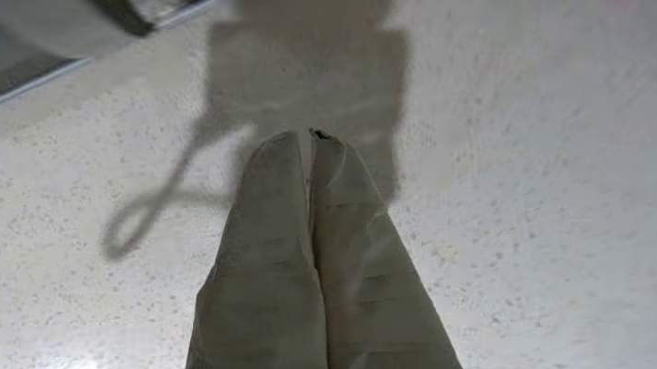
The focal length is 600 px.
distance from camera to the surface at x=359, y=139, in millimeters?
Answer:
384 millimeters.
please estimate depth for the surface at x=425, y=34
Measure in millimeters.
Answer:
I'd estimate 384 millimeters.
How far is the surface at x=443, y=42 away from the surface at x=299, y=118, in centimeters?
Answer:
That's roughly 10.0 centimeters.
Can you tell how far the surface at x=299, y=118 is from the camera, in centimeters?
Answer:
Depth: 38.2 centimeters.
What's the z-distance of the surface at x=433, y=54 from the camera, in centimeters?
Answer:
38.5 centimeters, roughly.
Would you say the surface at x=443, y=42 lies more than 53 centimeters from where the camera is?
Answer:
No.
